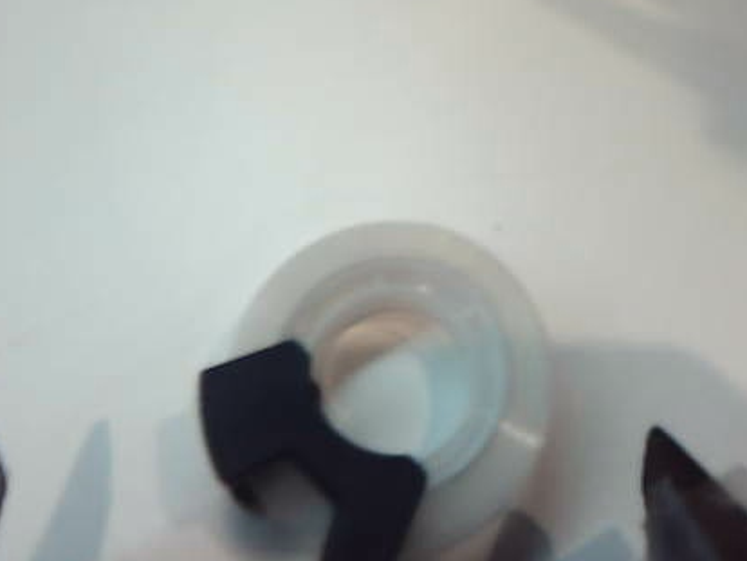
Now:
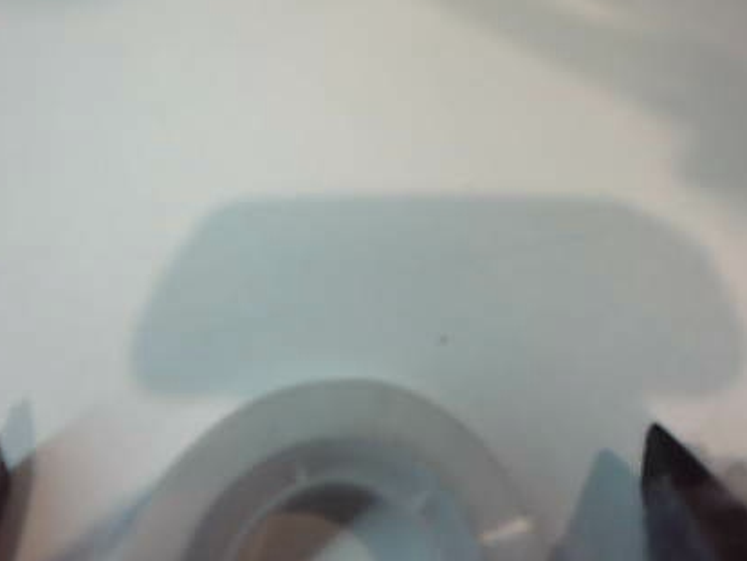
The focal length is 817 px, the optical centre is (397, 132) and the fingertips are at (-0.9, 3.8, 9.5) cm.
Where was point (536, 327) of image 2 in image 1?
[577, 232]
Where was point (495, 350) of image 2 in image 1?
[542, 242]
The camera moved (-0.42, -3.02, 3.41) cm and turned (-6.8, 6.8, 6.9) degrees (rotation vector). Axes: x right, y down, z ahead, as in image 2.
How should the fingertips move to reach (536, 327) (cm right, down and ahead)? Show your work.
In image 1: (577, 232)
Lens distortion: small
With the camera's turn undone = (577, 232) rotated by (6.8, -6.8, -6.9) degrees = (481, 118)
Disparity in y = 118 - 327 = -209 px
Pixels from centre = 118 - 132 = -14 px
Depth = (focal length · move down - pixels from centre · move ahead) / disparity = (817 · (-3.02) - (-14) · 3.41) / (-209) = (-2467.34 - (-47.74)) / (-209) = -2419.6 / (-209) = 11.6 cm
Right of the camera = (x - centre x) · depth / focal length = (536 - 397) · 11.6 / 817 = 2.0 cm
Down from the camera = (y - centre y) · depth / focal length = (327 - 132) · 11.6 / 817 = 2.8 cm
Offset = (right, down, depth) - fingertips = (2.0, 2.8, 11.6) - (-0.9, 3.8, 9.5) = (2.9, -1.0, 2.1) cm
If I closed now, would that point be between the fingertips? no
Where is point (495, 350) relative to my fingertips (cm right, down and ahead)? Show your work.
In image 1: (542, 242)
Lens distortion: small
With the camera's turn undone = (542, 242) rotated by (6.8, -6.8, -6.9) degrees = (449, 132)
Disparity in y = 132 - 350 = -218 px
Pixels from centre = 132 - 132 = 0 px
Depth = (focal length · move down - pixels from centre · move ahead) / disparity = (817 · (-3.02) - 0 · 3.41) / (-218) = (-2467.34 - 0) / (-218) = -2467.34 / (-218) = 11.3 cm
Right of the camera = (x - centre x) · depth / focal length = (495 - 397) · 11.3 / 817 = 1.4 cm
Down from the camera = (y - centre y) · depth / focal length = (350 - 132) · 11.3 / 817 = 3.0 cm
Offset = (right, down, depth) - fingertips = (1.4, 3.0, 11.3) - (-0.9, 3.8, 9.5) = (2.3, -0.8, 1.8) cm
If I closed now, would that point be between the fingertips? no
